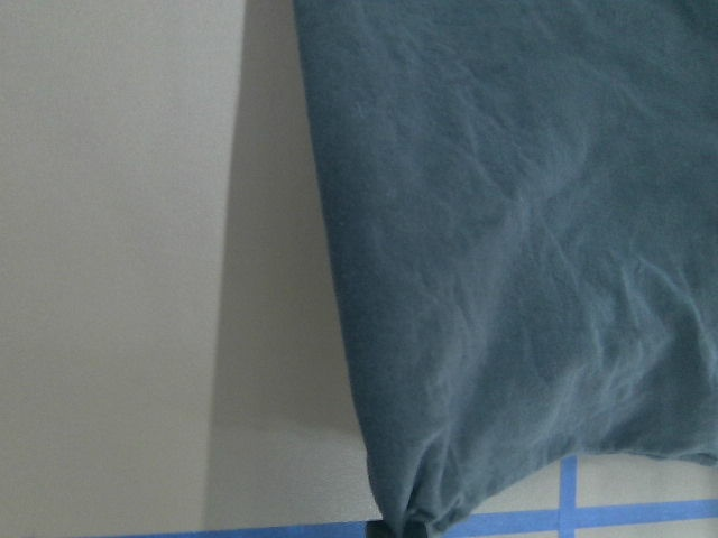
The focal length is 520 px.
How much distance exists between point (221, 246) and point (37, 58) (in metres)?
0.097

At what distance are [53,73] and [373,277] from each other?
0.471 ft

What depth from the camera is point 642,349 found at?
0.761 ft

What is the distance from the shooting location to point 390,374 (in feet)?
0.562

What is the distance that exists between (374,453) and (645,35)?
0.254 metres

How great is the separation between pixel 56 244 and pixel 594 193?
227mm

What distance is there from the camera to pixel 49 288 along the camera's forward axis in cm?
19.0

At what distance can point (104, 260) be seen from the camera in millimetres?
197

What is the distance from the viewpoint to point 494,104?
8.78 inches

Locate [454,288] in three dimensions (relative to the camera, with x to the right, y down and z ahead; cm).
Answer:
(3.5, 0.6, 19.1)

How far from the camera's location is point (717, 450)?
25.4 cm

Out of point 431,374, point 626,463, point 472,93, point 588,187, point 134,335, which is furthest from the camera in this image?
point 626,463

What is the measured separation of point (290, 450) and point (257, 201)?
104mm

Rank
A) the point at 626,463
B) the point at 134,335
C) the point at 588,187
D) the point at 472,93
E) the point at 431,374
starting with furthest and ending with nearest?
the point at 626,463 > the point at 588,187 > the point at 472,93 > the point at 134,335 > the point at 431,374

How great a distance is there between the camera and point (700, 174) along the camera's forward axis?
0.266 metres

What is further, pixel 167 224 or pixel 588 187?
pixel 588 187

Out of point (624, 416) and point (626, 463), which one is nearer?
point (624, 416)

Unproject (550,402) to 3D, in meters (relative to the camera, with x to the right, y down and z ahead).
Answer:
(0.074, 0.051, 0.204)

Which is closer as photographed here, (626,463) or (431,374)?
(431,374)

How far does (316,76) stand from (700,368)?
0.218 metres

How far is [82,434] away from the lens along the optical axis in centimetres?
19.0

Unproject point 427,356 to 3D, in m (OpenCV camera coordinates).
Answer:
(0.023, 0.029, 0.177)

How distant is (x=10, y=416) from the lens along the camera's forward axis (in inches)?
7.19
